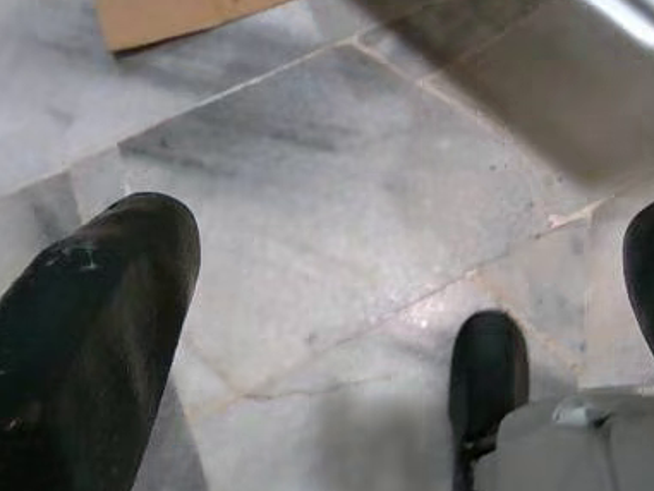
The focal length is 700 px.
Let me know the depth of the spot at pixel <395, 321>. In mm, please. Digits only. 660
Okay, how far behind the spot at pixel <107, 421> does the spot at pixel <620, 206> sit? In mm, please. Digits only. 571
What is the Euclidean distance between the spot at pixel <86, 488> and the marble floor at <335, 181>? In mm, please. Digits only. 625
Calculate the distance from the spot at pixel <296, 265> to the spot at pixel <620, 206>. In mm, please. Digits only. 317
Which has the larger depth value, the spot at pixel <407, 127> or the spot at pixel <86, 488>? spot at pixel <407, 127>
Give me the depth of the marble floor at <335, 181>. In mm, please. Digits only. 688
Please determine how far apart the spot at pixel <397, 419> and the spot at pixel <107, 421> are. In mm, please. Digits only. 599
